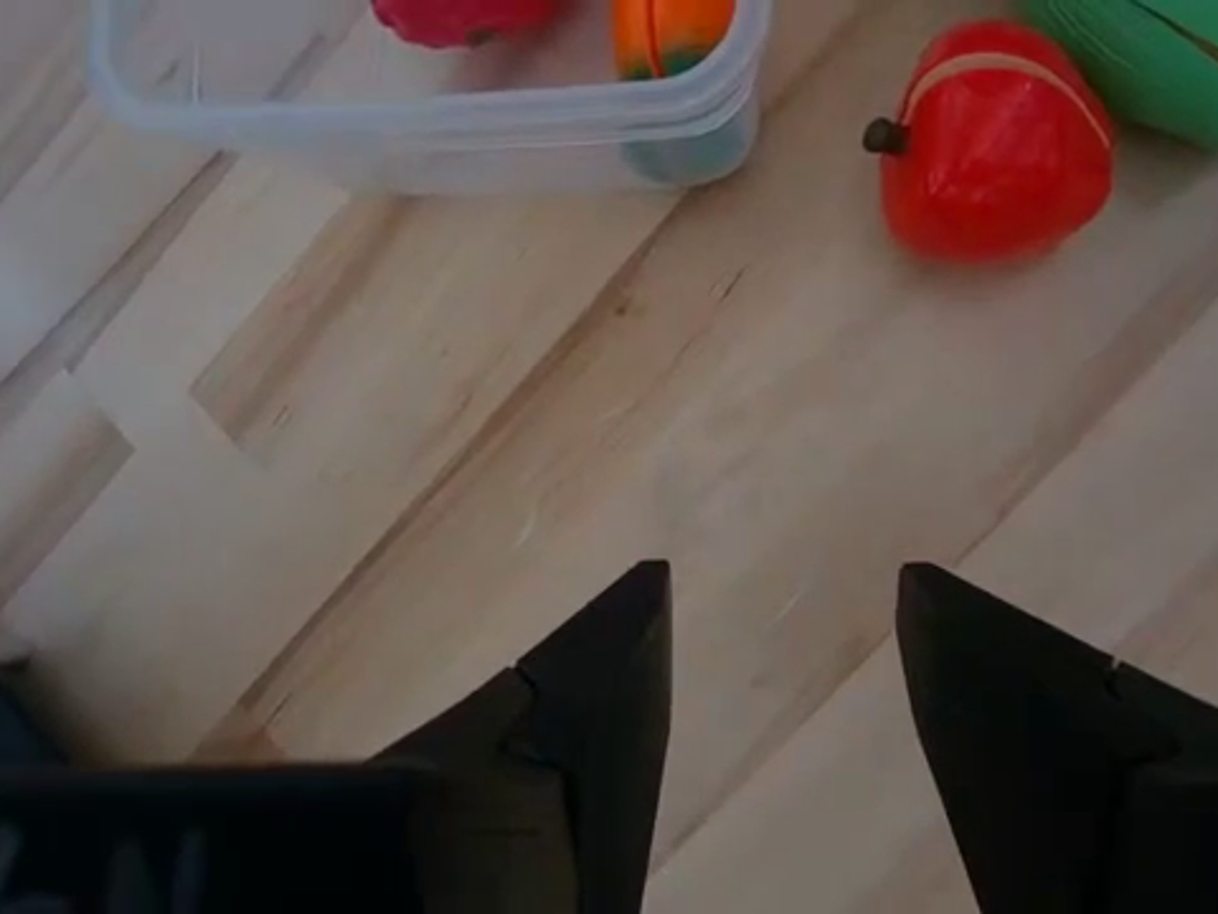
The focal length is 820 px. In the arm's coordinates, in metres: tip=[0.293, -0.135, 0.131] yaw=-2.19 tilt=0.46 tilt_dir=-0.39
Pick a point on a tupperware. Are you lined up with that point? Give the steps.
Tupperware: at (427, 115)
Where the gripper would land: (803, 574)
Offset right in the image ≈ -0.084 m
Offset up in the image ≈ 0.107 m
Image right, in the arm's axes = (cos(yaw), sin(yaw)) = (cos(-2.19), sin(-2.19)) = (-0.580, -0.814)
Image up, in the arm's axes = (-sin(yaw), cos(yaw)) = (0.814, -0.580)
Move = offset right * image right + offset up * image up = -0.084 * (-0.580, -0.814) + 0.107 * (0.814, -0.580) = (0.136, 0.006) m
Goal = tip + move = (0.293, -0.135) + (0.136, 0.006) = (0.429, -0.129) m
Length of the move = sqrt(0.136^2 + 0.006^2) = 0.136 m
Lined up (within 0.02 m)? 0.136 >= 0.02, so no
